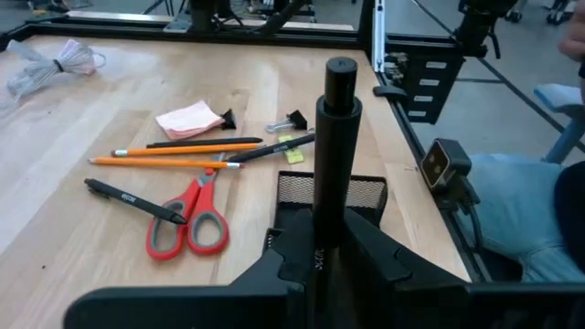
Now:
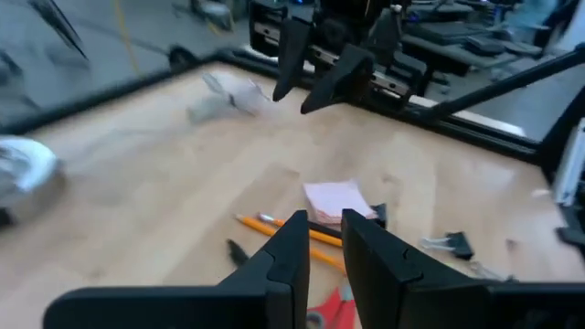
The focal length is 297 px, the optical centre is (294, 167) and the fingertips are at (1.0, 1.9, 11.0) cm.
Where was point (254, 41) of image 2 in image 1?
out of view
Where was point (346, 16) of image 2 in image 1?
out of view
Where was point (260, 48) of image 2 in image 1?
out of view
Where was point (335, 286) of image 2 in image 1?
[193, 178]
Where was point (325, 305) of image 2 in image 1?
[185, 193]
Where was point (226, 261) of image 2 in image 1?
[88, 197]
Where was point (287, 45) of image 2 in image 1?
out of view
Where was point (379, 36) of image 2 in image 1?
out of view
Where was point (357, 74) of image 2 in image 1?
out of view
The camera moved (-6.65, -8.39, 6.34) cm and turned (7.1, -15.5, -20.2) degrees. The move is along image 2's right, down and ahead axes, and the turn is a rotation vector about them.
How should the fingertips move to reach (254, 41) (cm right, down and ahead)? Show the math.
Match in image 1: out of view, so can't triangulate
Estimated depth ≈ 32.2 cm
Right of the camera ≈ -4.4 cm
Down from the camera ≈ -13.8 cm
Offset = (right, down, depth) − fingertips = (-4.4, -13.8, 32.2) − (1.0, 1.9, 11.0) = (-5.4, -15.7, 21.2) cm
If I closed now, would that point be between the fingertips? no
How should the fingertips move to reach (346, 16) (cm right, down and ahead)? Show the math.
Match in image 1: out of view, so can't triangulate
Estimated depth ≈ 27.9 cm
Right of the camera = (x − centre x) × depth ÷ focal length = (346 − 294) × 27.9 ÷ 297 = 4.9 cm
Down from the camera = (y − centre y) × depth ÷ focal length = (16 − 167) × 27.9 ÷ 297 = -14.2 cm
Offset = (right, down, depth) − fingertips = (4.9, -14.2, 27.9) − (1.0, 1.9, 11.0) = (3.9, -16.1, 16.9) cm
If I closed now, would that point be between the fingertips? no
